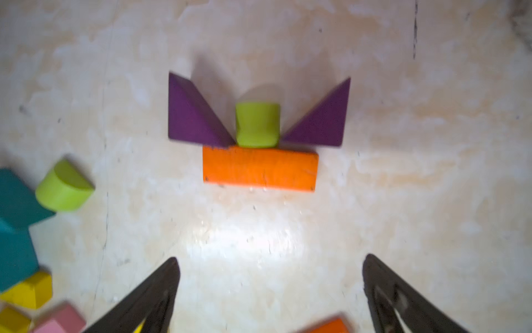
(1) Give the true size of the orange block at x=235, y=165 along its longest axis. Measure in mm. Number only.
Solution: 88
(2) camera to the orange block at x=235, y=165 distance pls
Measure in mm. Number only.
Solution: 145
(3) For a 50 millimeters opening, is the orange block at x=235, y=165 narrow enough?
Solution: yes
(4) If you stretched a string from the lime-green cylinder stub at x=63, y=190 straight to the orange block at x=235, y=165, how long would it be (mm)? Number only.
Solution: 148
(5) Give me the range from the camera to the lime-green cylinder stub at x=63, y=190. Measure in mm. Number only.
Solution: 156
